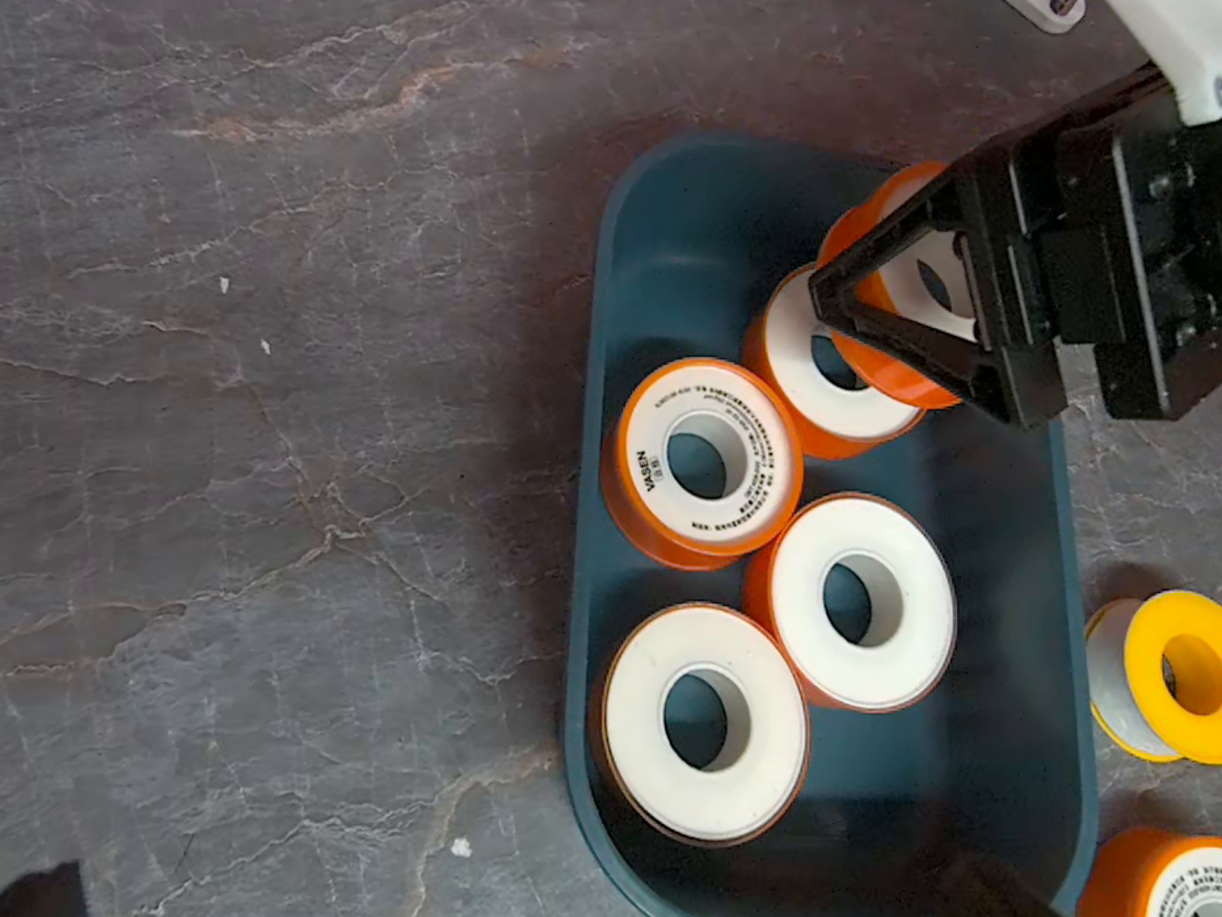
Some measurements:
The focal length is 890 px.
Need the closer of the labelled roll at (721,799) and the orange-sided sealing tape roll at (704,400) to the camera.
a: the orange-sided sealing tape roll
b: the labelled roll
b: the labelled roll

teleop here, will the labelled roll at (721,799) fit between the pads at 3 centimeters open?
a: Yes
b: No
b: No

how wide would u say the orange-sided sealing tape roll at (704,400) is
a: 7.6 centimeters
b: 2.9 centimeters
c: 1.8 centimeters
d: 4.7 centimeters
a: 7.6 centimeters

